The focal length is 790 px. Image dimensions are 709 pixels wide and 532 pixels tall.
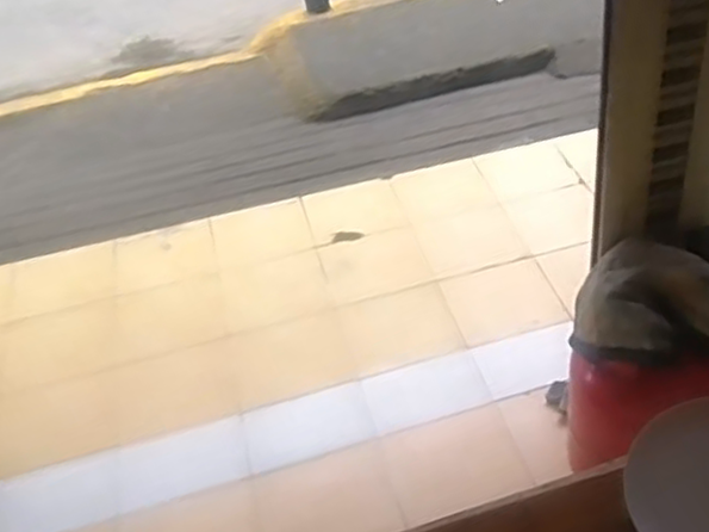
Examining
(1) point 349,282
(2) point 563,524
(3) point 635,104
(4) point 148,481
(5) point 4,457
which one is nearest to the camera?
(2) point 563,524

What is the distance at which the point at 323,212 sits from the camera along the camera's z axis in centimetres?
256.5

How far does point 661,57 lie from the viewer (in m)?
1.262

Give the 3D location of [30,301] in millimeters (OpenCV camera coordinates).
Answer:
(-962, 121, 2613)

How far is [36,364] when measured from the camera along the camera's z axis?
226.1 centimetres

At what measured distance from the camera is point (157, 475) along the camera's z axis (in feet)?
6.079

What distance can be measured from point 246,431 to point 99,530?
39.2cm

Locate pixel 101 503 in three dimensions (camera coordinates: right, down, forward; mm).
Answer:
(-537, 522, 1792)

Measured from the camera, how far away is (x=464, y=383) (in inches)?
75.69

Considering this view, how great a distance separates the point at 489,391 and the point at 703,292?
2.373ft

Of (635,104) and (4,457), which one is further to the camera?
(4,457)

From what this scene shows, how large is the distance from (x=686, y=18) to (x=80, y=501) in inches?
60.54

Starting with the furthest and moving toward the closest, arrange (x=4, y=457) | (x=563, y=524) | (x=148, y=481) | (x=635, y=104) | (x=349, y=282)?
(x=349, y=282), (x=4, y=457), (x=148, y=481), (x=635, y=104), (x=563, y=524)

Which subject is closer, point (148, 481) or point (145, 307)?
point (148, 481)

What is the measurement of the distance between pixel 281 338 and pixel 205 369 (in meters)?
0.221

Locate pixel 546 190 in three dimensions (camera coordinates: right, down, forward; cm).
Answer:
(61.9, -24.0, 250.4)

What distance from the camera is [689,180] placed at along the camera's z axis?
1.408 metres

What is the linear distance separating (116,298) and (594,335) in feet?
5.097

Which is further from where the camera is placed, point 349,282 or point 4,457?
point 349,282

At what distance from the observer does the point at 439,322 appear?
2.140 metres

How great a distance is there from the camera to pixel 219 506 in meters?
1.790

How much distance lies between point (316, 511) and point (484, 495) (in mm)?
381

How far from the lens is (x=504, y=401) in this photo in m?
1.860
